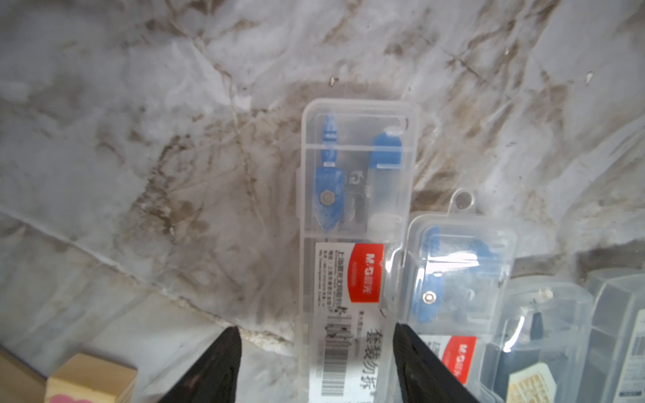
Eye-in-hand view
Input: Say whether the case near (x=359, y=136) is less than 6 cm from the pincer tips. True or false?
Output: false
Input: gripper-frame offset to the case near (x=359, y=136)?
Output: right by 1.7 cm / up by 7.1 cm / forward by 3.5 cm
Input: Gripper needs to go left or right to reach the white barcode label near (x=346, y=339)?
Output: right
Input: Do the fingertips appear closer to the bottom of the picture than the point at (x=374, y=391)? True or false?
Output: false
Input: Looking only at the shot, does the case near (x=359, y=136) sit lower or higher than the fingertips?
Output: higher
